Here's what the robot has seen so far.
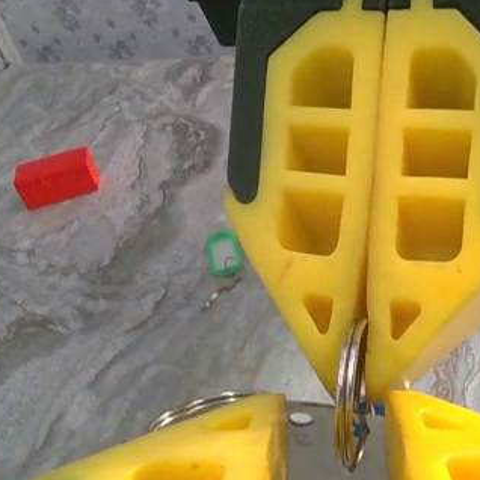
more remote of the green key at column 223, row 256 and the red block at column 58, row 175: the red block
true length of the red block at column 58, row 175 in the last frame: 0.065 m
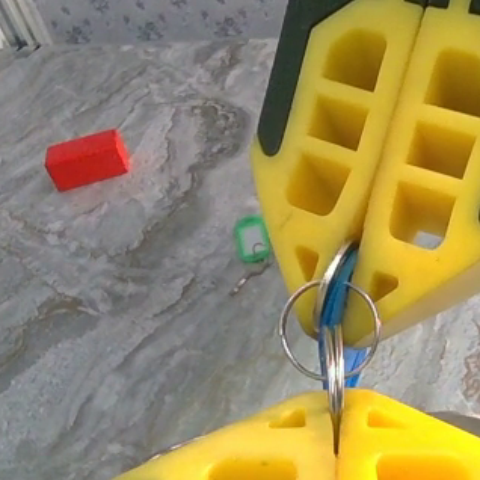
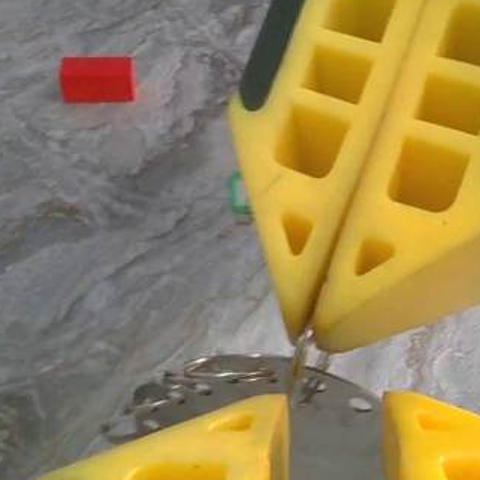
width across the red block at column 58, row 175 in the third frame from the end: 0.039 m
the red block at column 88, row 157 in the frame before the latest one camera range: 0.486 m
